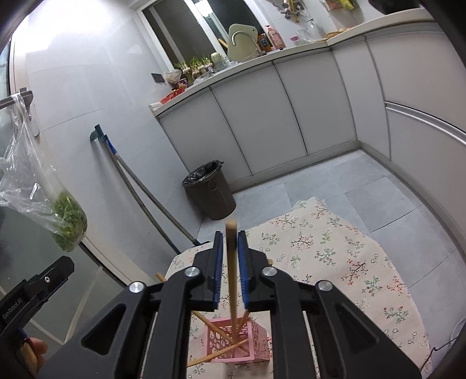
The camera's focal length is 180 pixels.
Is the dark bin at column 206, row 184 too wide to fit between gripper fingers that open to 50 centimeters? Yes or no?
no

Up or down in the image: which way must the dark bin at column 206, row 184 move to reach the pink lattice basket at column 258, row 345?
down

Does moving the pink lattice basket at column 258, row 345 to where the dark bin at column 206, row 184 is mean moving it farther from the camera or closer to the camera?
farther

